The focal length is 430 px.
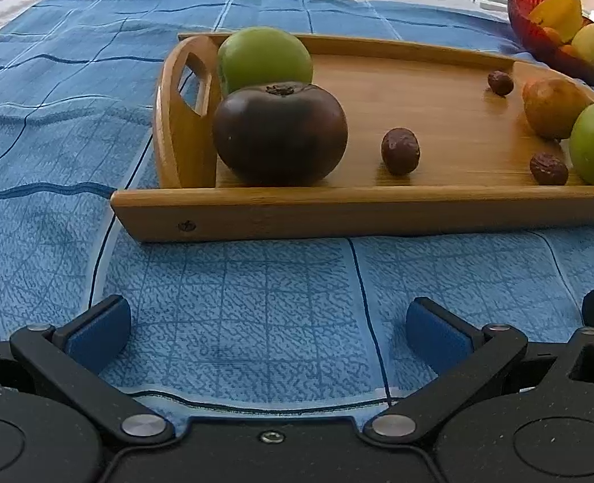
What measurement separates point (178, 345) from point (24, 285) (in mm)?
73

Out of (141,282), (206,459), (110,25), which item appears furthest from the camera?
(110,25)

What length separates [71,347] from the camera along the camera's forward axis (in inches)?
3.76

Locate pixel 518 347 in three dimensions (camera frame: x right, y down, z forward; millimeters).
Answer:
(50, 25, 85)

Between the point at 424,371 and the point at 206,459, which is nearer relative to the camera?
the point at 206,459

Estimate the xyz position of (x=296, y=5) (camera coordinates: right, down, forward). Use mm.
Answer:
(3, -324, 527)

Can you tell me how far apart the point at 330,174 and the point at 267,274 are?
77 millimetres

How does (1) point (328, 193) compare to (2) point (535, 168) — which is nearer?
(1) point (328, 193)

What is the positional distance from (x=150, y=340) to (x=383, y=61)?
1.096 feet

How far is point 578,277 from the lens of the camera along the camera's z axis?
0.182 meters

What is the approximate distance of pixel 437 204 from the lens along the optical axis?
0.186m

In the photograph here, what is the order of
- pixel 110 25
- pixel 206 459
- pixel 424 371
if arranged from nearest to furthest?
pixel 206 459 → pixel 424 371 → pixel 110 25

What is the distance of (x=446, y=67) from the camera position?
38.2cm

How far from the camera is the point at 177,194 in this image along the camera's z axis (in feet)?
0.556

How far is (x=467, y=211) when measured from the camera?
192 mm

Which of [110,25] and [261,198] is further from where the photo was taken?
[110,25]

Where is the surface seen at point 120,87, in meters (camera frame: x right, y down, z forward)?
(-0.138, -0.120, 0.299)

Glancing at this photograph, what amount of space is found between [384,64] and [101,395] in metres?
0.370

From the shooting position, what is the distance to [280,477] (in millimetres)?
53

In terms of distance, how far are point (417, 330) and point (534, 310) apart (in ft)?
0.233

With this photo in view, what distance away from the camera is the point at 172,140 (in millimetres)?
192

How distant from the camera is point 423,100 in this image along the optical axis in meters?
0.308
